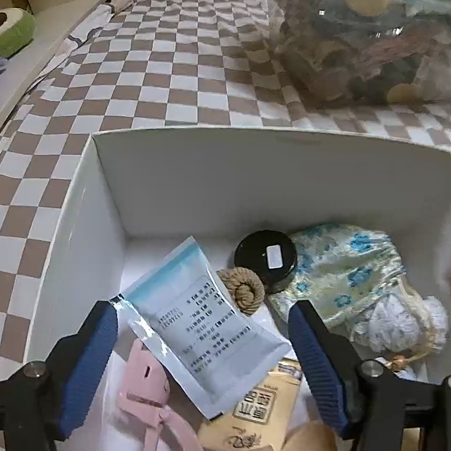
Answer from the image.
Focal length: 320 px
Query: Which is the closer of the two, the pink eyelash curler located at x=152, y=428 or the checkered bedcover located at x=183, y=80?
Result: That's the pink eyelash curler.
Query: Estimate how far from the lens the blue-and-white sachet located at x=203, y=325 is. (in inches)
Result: I'd say 7.1 in.
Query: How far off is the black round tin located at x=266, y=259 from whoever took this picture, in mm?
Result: Approximately 231 mm.
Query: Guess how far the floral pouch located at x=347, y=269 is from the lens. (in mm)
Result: It's roughly 224 mm from the lens.
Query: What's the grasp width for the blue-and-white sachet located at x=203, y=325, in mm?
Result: Roughly 57 mm.
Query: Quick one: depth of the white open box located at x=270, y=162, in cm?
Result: Depth: 19.8 cm.
